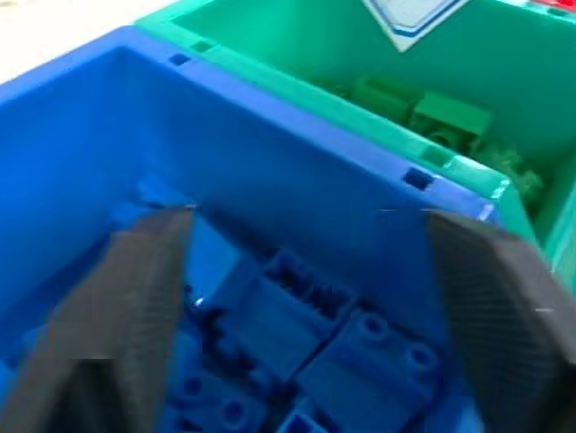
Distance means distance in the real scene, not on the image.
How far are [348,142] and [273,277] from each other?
63 mm

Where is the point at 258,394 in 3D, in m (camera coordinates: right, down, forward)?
(-0.010, 0.058, 0.152)

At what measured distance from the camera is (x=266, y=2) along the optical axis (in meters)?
0.21

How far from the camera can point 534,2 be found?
0.20 m

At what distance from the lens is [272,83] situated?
0.486 feet

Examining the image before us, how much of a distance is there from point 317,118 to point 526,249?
0.254 ft

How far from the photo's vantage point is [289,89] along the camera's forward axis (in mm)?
146

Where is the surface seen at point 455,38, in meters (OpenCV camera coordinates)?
(0.080, -0.085, 0.215)

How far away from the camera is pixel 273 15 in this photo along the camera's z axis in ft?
0.73

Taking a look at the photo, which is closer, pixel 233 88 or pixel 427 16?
pixel 233 88

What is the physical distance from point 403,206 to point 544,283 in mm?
57

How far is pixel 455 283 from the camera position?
3.56 inches

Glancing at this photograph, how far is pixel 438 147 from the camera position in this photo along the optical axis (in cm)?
12.7

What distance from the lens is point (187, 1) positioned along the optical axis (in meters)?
0.18

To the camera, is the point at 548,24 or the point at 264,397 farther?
the point at 548,24

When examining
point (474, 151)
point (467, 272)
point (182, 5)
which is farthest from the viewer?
point (474, 151)

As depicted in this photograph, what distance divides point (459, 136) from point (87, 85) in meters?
0.16

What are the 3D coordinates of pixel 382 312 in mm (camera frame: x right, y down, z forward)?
(33, 33, 160)

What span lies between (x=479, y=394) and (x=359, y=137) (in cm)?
7.6

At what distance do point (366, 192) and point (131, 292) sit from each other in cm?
8.0

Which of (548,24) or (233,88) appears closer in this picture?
(233,88)

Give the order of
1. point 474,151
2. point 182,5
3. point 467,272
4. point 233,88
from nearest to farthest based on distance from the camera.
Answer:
point 467,272 < point 233,88 < point 182,5 < point 474,151

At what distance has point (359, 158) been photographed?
12.6cm
